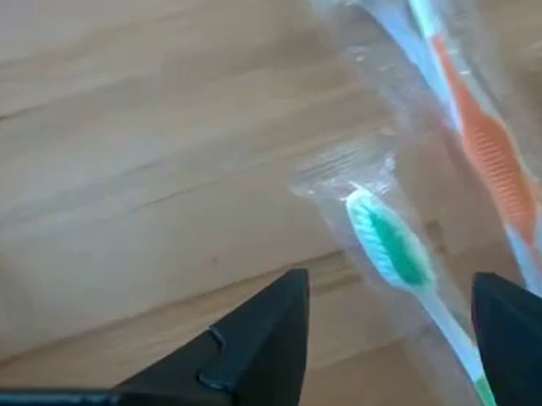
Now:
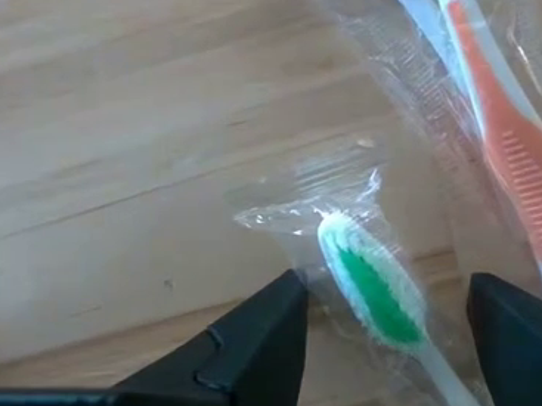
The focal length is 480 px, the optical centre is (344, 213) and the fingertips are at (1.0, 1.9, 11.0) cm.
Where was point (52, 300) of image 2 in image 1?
[119, 279]
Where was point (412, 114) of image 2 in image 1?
[405, 118]
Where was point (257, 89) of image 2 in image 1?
[282, 101]
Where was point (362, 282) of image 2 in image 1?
[383, 237]
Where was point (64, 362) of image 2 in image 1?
[127, 331]
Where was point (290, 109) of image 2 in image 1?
[315, 114]
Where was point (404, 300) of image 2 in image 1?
[413, 252]
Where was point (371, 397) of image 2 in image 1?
[388, 335]
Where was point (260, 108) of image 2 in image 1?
[292, 113]
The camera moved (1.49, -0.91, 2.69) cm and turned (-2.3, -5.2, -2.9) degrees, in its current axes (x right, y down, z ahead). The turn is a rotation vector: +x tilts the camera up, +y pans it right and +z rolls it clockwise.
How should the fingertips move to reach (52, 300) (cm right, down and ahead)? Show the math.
In image 1: (119, 279)
Lens distortion: small
Corrected for the turn = (119, 279) rotated by (2.3, 5.2, 2.9) degrees = (168, 247)
Parallax in x = 168 - 52 = 116 px
Pixels from centre = 168 - 344 = -176 px
Depth = (focal length × move right - pixels from centre × move ahead) / parallax = (480 × 1.49 - (-176) × 2.69) / 116 = (715.2 - (-473.44)) / 116 = 1188.64 / 116 = 10.2 cm
Right of the camera = (x - centre x) × depth / focal length = (52 - 344) × 10.2 / 480 = -6.2 cm
Down from the camera = (y - centre y) × depth / focal length = (300 - 213) × 10.2 / 480 = 1.8 cm
From the fingertips = (right, down, depth) - fingertips = (-6.2, 1.8, 10.2) - (1.0, 1.9, 11.0) = (-7.2, -0.1, -0.8) cm
Between the fingers? no
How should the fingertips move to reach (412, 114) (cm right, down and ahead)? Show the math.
In image 1: (405, 118)
Lens distortion: small
Corrected for the turn = (405, 118) rotated by (2.3, 5.2, 2.9) degrees = (456, 100)
Parallax in x = 456 - 412 = 44 px
Pixels from centre = 456 - 344 = 112 px
Depth = (focal length × move right - pixels from centre × move ahead) / parallax = (480 × 1.49 - 112 × 2.69) / 44 = (715.2 - 301.28) / 44 = 413.92 / 44 = 9.4 cm
Right of the camera = (x - centre x) × depth / focal length = (412 - 344) × 9.4 / 480 = 1.3 cm
Down from the camera = (y - centre y) × depth / focal length = (114 - 213) × 9.4 / 480 = -1.9 cm
From the fingertips = (right, down, depth) - fingertips = (1.3, -1.9, 9.4) - (1.0, 1.9, 11.0) = (0.3, -3.8, -1.6) cm
Between the fingers? no
